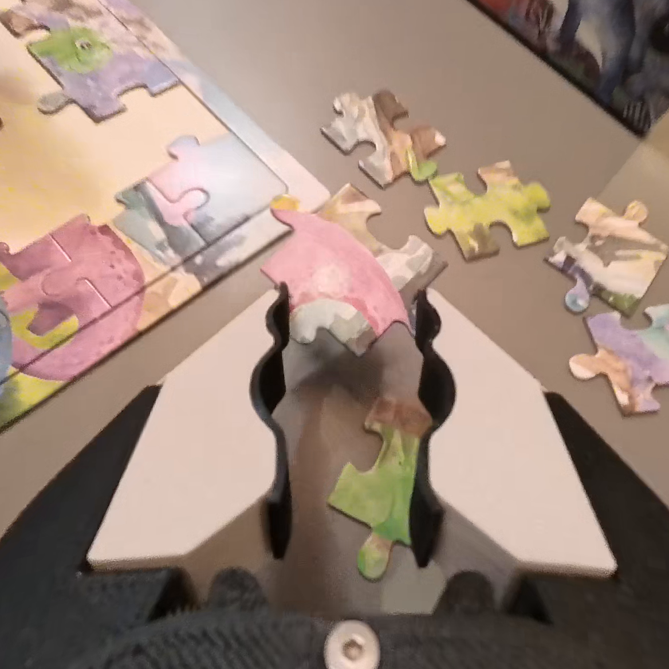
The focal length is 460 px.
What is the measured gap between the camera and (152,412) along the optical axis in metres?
0.088

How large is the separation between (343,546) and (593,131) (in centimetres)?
24.5

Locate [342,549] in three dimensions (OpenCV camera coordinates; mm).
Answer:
(3, 75, 162)

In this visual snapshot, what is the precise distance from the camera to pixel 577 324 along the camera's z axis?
0.658 ft

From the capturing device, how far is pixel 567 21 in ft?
0.803

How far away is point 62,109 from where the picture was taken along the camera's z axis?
22.6 centimetres

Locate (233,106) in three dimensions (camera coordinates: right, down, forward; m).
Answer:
(-0.050, -0.114, 0.234)

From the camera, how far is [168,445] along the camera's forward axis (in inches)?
3.19

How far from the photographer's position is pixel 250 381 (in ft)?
0.310

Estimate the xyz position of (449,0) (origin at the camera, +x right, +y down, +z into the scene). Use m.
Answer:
(0.070, -0.203, 0.277)

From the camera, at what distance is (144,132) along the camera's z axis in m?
0.224

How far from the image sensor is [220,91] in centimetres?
23.7

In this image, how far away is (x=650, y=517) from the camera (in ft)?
0.218
